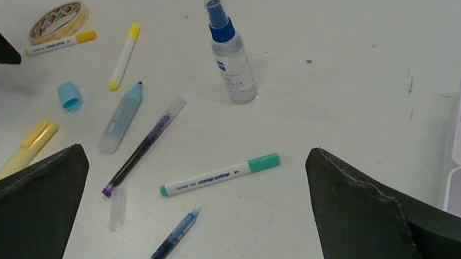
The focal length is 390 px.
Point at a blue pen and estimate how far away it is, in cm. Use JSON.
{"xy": [164, 250], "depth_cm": 35.5}
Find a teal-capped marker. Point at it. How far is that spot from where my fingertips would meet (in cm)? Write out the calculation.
Where the fingertips would meet: pixel (195, 157), depth ≈ 14.9 cm
Teal-capped marker: pixel (266, 162), depth ≈ 38.1 cm
Forward = object depth − fingertip depth = 38.1 − 14.9 = 23.2 cm
Right of the fingertips ≈ 5.9 cm
Down from the fingertips ≈ 3.1 cm
Straight-line distance = √(forward² + right² + down²) = √(23.2² + 5.9² + 3.1²) = 24.1 cm
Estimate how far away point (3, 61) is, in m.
0.487
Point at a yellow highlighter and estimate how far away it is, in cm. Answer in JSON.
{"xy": [46, 128], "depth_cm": 49.1}
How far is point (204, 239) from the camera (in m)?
0.357
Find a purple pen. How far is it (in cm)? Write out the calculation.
Position in the image: (173, 110)
Edge pixels: (105, 195), (183, 97)
Size in pixels = √((183 − 105)² + (195 − 97)²) = 125 px
Actual size ≈ 14.2 cm
Distance = focal length × actual size / size in pixels = 390 × 14.2 / 125 = 44.3 cm
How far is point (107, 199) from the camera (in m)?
0.413
